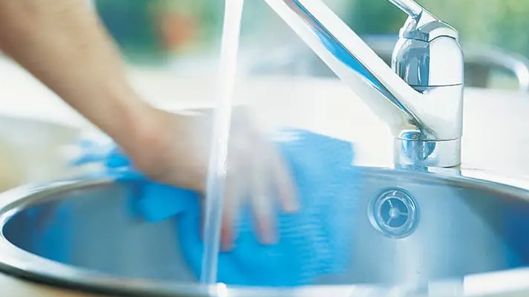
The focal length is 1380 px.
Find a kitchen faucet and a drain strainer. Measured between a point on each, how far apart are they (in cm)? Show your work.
Kitchen faucet: at (356, 62), depth: about 130.1 cm
Drain strainer: at (394, 213), depth: about 139.9 cm
Difference in the image plane: about 15.5 cm
Depth difference = 139.9 - 130.1 = 9.8 cm
Distance = sqrt(difference in the image plane^2 + depth difference^2) = sqrt(15.5^2 + 9.8^2) = 18.3 cm
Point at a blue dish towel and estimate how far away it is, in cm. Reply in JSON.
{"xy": [296, 232], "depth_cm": 138.8}
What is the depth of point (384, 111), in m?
1.343
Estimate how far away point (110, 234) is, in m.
1.404
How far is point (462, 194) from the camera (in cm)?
138.1
